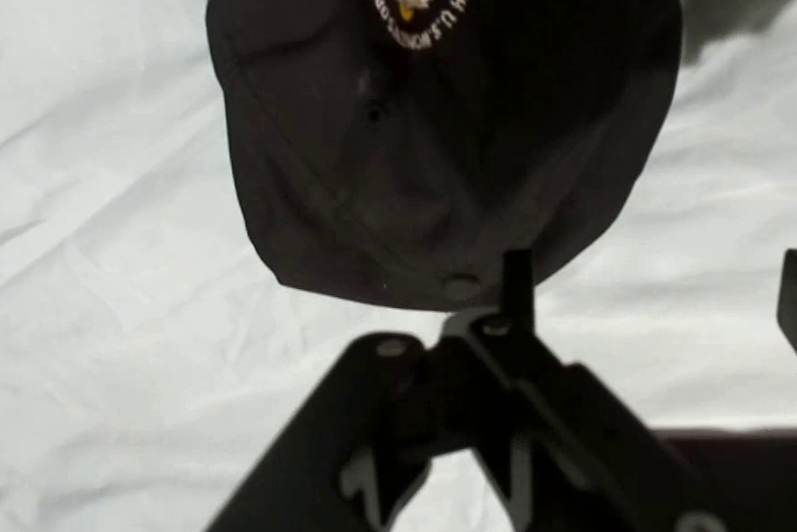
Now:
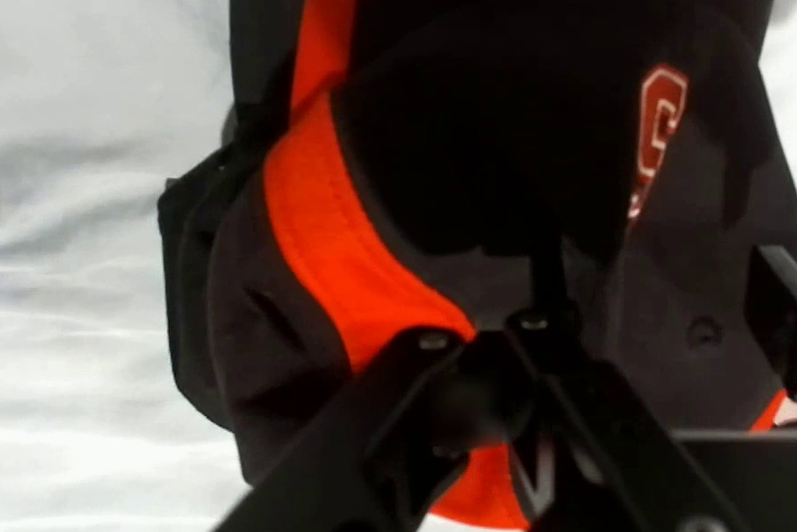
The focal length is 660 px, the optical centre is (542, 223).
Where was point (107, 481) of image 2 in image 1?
[717, 376]
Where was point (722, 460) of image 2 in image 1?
on the gripper
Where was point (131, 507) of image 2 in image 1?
[734, 408]
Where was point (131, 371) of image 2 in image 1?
[763, 233]
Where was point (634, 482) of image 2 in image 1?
on the gripper
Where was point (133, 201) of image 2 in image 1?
out of view
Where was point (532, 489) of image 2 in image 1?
on the gripper
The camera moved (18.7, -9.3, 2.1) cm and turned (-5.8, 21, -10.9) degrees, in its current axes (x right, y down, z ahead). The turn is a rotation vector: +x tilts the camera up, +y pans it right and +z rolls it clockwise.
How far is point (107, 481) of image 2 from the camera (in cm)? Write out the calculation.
Match in image 1: (717, 376)
Lens distortion: small
Without the rotation = (717, 376) rotated by (5.8, -21, 10.9) degrees = (447, 311)
Shift in x = 447 − 107 = 340 px
Pixels from centre = 447 − 542 = -95 px
Depth = (focal length × move right − pixels from centre × move ahead) / shift = (660 × 18.7 − (-95) × 2.1) / 340 = (12342 − (-199.5)) / 340 = 12541.5 / 340 = 36.9 cm
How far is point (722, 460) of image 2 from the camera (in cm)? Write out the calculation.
Match in image 1: it moves with the camera, so can't triangulate
Depth by eye ≈ 9.2 cm
